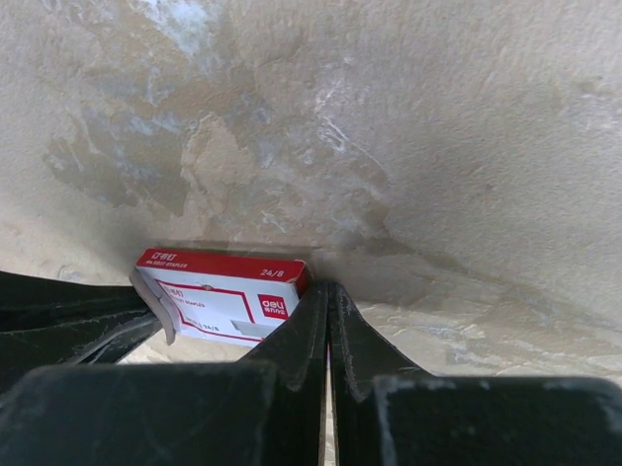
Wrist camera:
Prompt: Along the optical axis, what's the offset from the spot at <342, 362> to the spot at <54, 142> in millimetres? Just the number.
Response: 73

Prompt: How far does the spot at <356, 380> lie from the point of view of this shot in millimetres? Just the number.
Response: 68

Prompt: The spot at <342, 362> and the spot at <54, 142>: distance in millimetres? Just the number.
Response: 133

